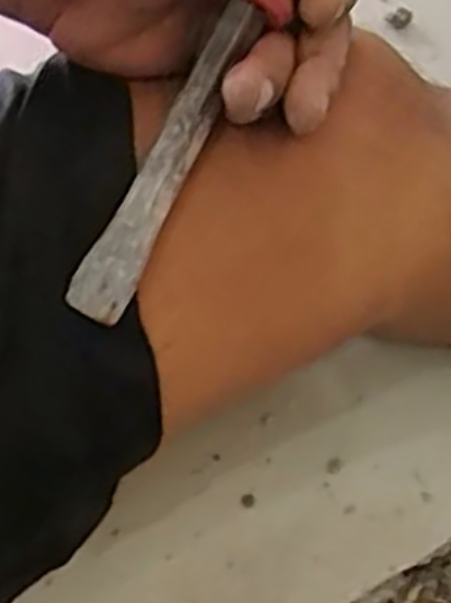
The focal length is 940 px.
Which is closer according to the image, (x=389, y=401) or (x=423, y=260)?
(x=423, y=260)

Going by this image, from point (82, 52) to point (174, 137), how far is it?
59mm

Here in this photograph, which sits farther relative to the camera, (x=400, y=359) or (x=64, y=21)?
(x=400, y=359)

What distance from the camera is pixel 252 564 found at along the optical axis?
0.421 meters

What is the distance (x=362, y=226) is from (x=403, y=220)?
0.71 inches

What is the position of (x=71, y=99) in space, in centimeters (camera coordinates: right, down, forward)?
(-6.1, -8.0, 38.4)

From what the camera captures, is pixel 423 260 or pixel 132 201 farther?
pixel 423 260

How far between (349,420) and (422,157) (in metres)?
0.139

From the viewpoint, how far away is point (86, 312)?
352mm

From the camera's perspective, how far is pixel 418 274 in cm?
40.2

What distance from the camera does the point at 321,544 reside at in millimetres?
428

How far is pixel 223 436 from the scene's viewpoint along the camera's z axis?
45.4 cm

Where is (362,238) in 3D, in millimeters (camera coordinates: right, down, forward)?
(56, -25, 387)

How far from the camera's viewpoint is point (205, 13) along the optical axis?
1.245ft

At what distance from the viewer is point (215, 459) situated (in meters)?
0.446

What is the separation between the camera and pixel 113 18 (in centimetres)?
36.5

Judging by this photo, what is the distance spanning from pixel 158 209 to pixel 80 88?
2.88 inches

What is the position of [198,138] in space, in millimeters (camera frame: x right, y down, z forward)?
(-10, -59, 352)

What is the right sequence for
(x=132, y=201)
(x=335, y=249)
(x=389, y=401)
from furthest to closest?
1. (x=389, y=401)
2. (x=335, y=249)
3. (x=132, y=201)

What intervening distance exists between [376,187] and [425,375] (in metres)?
0.129

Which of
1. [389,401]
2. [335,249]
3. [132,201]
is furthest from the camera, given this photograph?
[389,401]

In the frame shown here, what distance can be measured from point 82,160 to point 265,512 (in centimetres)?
18.2

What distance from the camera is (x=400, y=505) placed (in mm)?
440
